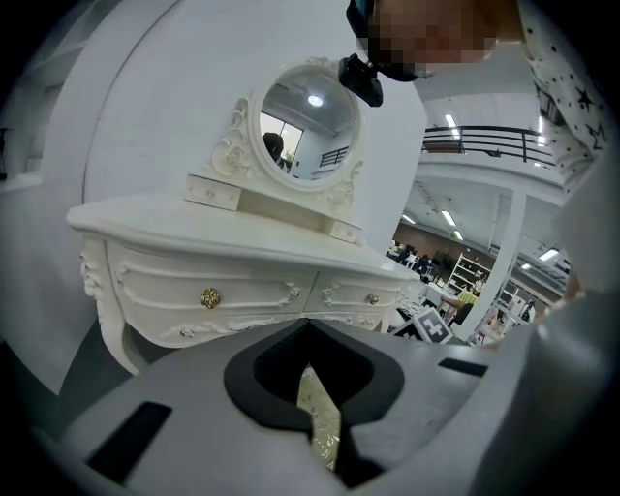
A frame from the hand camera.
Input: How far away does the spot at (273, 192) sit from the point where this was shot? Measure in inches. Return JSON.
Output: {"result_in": 21.2}
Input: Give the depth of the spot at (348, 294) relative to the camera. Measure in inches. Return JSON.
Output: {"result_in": 14.1}
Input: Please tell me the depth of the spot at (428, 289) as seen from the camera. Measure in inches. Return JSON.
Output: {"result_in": 94.1}
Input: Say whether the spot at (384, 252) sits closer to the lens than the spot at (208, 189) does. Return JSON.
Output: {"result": false}
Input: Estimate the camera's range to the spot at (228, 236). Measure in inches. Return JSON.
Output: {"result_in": 8.1}
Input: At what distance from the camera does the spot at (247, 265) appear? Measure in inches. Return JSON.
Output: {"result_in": 8.5}
